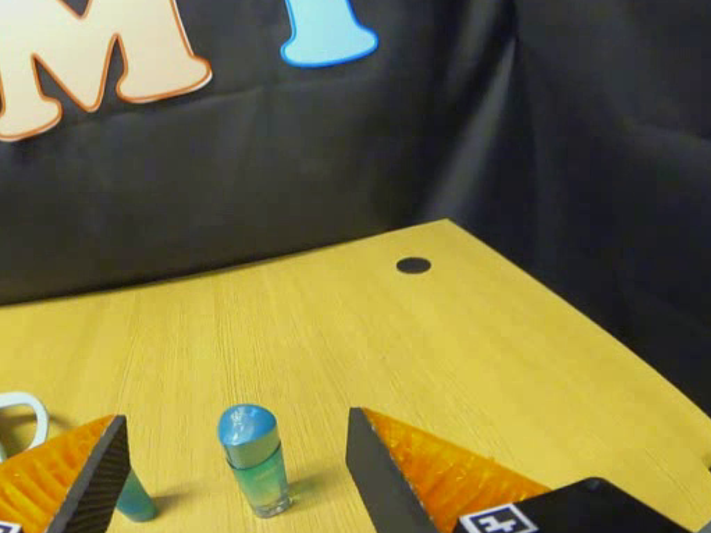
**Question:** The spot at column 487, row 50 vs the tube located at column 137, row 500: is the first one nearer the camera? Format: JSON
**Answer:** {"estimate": false}

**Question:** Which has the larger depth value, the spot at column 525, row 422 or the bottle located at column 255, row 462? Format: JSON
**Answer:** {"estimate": "spot at column 525, row 422"}

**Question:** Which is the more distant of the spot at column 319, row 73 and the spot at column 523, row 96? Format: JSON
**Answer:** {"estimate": "spot at column 523, row 96"}

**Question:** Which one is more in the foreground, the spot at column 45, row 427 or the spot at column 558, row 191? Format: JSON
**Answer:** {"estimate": "spot at column 45, row 427"}

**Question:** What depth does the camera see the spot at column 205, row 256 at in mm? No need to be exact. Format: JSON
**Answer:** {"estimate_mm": 740}

